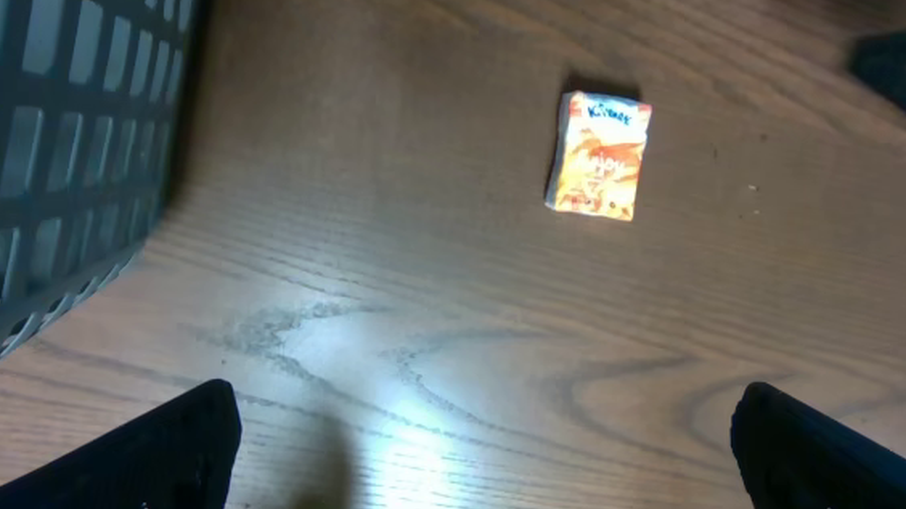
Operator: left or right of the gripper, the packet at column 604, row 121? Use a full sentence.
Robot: With respect to the fingers, the packet at column 604, row 121 is located on the right.
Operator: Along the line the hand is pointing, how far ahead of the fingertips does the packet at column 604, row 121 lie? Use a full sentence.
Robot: Projected onto the approach axis, the distance from the fingertips to the packet at column 604, row 121 comes to 23.5 centimetres.
